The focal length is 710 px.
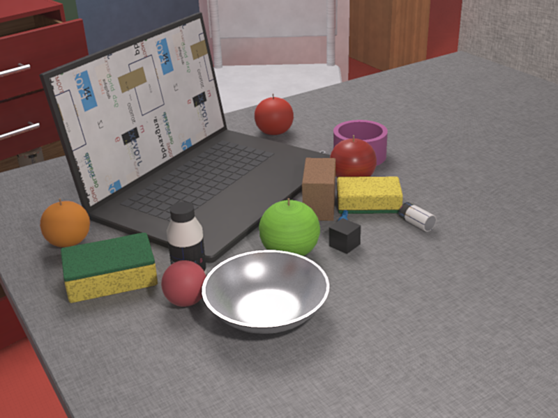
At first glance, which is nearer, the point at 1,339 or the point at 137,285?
the point at 137,285

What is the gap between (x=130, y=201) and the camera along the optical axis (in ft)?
3.603

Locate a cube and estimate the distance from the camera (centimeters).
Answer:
(344,235), 96.7 centimeters

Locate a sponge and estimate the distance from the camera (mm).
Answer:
(108, 267), 900 mm

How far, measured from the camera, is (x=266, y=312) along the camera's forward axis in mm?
869

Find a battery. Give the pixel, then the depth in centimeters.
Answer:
(417, 217), 101.8 centimeters

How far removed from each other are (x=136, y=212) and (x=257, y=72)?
4.509 feet

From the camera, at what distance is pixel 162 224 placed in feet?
3.407

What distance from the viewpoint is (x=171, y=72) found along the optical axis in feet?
3.902

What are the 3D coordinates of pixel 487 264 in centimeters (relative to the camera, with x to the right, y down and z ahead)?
(27.7, 7.4, 94.8)

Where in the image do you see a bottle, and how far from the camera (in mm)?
(185, 235), 886 mm

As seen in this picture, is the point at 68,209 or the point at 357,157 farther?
the point at 357,157

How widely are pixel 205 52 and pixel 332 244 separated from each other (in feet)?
1.525

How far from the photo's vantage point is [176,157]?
1.221m

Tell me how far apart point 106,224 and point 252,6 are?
56.27 inches

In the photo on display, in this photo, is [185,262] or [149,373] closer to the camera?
[149,373]

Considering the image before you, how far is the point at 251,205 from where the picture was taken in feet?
3.541

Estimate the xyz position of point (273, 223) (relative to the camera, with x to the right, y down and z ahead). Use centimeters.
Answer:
(-0.8, 2.0, 93.3)

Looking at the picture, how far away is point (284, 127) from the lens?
1.295m

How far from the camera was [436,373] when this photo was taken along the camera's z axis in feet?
2.543

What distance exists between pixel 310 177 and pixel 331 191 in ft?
0.125
